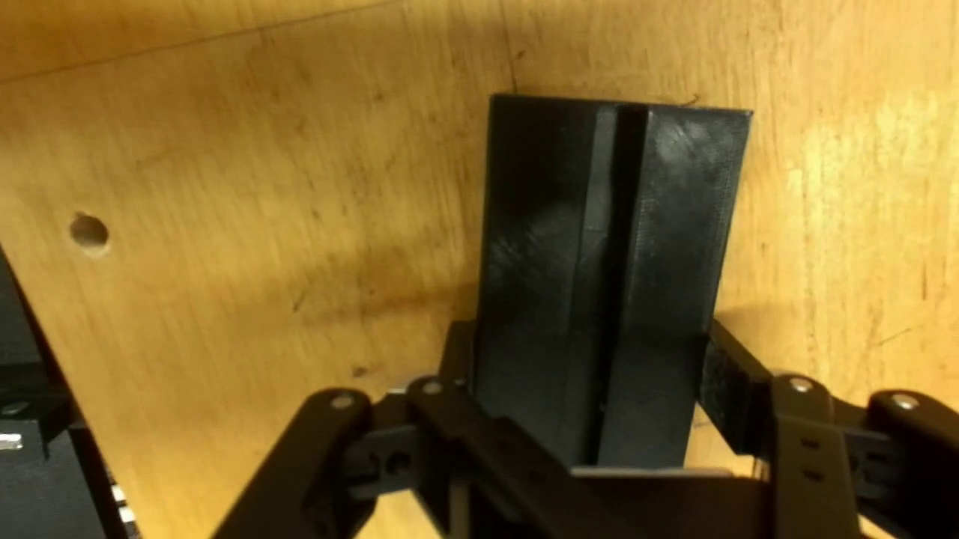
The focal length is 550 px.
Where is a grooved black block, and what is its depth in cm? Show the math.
Pixel: (614, 173)
Edges: (481, 275), (716, 291)
Apparent span = √((716 - 481)² + (291 - 275)²) = 236 px
True span ≈ 6.3 cm
Depth = focal length × true span / apparent span = 550 × 6.3 / 236 = 14.7 cm
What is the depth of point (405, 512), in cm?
18.3
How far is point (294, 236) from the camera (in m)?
0.152
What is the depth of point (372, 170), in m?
0.149
